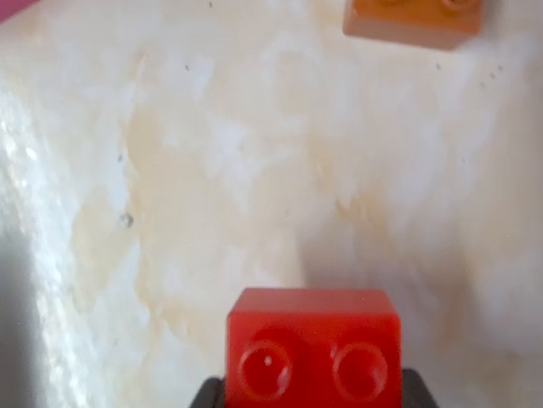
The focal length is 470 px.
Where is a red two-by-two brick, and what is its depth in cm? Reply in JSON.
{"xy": [313, 344], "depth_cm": 8.3}
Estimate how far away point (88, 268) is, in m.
0.123
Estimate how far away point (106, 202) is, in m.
0.125
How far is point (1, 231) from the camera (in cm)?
12.3
